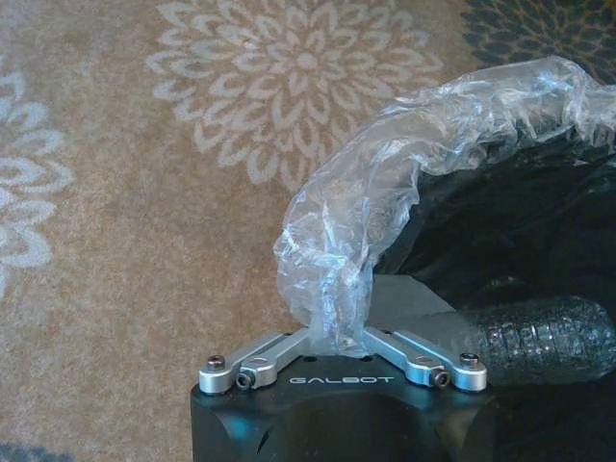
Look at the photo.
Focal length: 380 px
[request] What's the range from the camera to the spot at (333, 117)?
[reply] It's roughly 0.56 metres from the lens.
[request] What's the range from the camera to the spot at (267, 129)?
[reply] It's roughly 0.54 metres from the lens.
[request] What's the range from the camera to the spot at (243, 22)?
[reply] It's roughly 0.59 metres from the lens.
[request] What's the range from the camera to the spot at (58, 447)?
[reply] It's roughly 0.38 metres from the lens.
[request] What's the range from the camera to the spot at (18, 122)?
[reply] It's roughly 0.48 metres from the lens.
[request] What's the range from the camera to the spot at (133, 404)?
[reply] It's roughly 0.40 metres from the lens.
